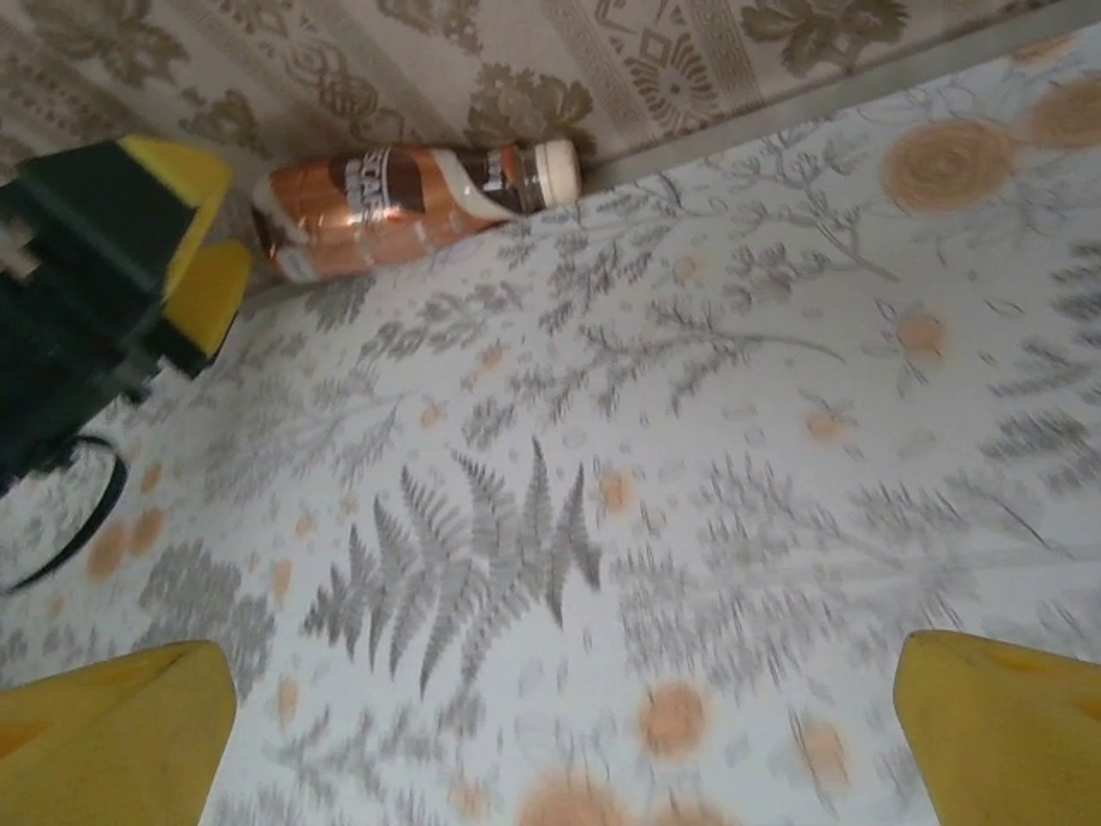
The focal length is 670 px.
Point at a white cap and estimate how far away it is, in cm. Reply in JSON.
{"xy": [556, 155], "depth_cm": 32.5}
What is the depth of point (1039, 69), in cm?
22.9
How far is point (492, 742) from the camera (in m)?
0.242
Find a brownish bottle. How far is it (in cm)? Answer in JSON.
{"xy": [387, 205], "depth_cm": 32.5}
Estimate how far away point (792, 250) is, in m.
0.253
